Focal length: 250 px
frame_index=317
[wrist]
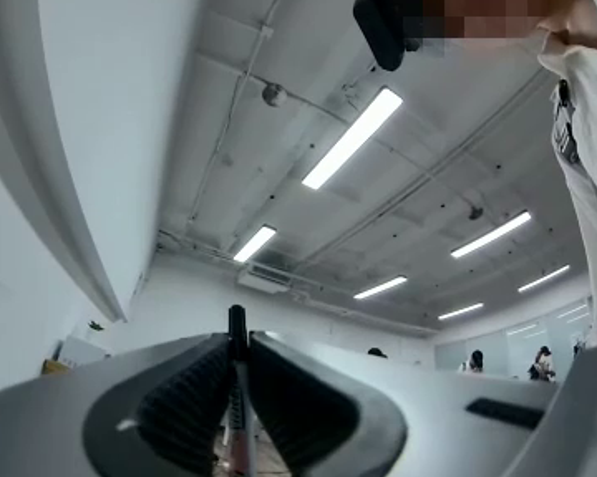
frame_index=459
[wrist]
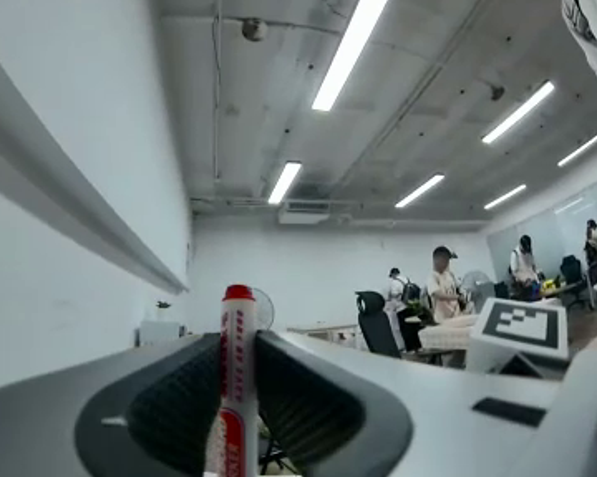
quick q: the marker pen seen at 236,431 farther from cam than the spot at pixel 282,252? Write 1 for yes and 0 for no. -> 0
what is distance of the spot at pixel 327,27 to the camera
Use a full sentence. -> The spot at pixel 327,27 lies at roughly 173 centimeters from the camera.
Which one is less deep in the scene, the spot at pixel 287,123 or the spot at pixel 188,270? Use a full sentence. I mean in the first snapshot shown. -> Of the spot at pixel 287,123 and the spot at pixel 188,270, the camera is closer to the spot at pixel 287,123.
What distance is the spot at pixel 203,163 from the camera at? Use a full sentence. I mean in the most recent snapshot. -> From where the picture was taken, the spot at pixel 203,163 is about 330 centimeters away.
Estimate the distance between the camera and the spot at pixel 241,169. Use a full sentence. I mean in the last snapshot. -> From the lens, the spot at pixel 241,169 is about 376 centimeters away.
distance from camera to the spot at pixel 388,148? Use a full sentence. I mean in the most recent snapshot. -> The z-distance from the camera to the spot at pixel 388,148 is 392 centimeters.
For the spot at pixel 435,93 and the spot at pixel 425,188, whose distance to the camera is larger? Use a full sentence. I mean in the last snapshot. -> When the spot at pixel 435,93 and the spot at pixel 425,188 are compared by camera distance, the farther is the spot at pixel 425,188.
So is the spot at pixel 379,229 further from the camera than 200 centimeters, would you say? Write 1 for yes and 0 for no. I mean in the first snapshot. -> 1
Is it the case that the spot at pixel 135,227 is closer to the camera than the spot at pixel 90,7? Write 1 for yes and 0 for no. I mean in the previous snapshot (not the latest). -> 0
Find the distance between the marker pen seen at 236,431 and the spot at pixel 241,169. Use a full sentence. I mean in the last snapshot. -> A straight line from the marker pen seen at 236,431 to the spot at pixel 241,169 would be 393 centimeters long.
